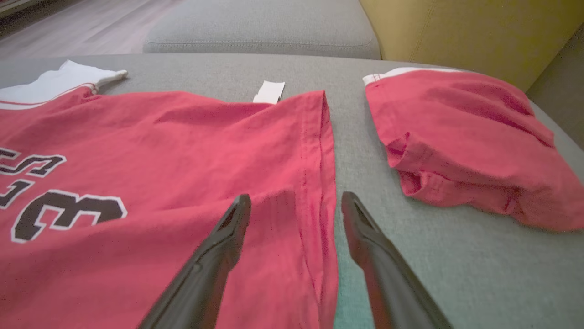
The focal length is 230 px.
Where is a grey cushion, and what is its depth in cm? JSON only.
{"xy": [319, 28], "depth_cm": 47.6}
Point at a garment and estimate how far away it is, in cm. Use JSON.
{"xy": [473, 156], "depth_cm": 15.3}
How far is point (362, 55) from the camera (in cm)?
47.7
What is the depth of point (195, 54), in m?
0.330
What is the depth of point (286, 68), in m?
0.297
